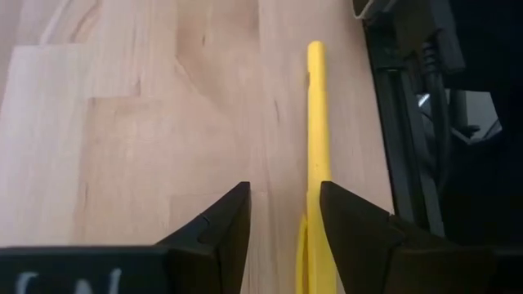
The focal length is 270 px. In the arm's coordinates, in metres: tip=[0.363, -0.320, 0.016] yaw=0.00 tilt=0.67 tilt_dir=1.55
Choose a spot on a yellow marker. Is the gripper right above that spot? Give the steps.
Yellow marker: pixel (320, 265)
Where the gripper would land: (285, 199)
Gap right in the image ≈ 0.014 m
Gap up in the image ≈ -0.027 m
Image right, in the arm's axes = (cos(yaw), sin(yaw)) = (cos(0.00), sin(0.00)) = (1.000, 0.000)
Image up, in the arm's axes = (-sin(yaw), cos(yaw)) = (0.000, 1.000)
Move = gap right × image right + gap up × image up = 0.014 × (1.000, 0.000) + (-0.027) × (0.000, 1.000) = (0.014, -0.027) m
Goal = tip + move = (0.363, -0.320) + (0.014, -0.027) = (0.377, -0.347) m
Length of the move = √(0.014² + (-0.027)²) = 0.030 m
Lined up (within 0.02 m)? 0.030 ≥ 0.02, so no
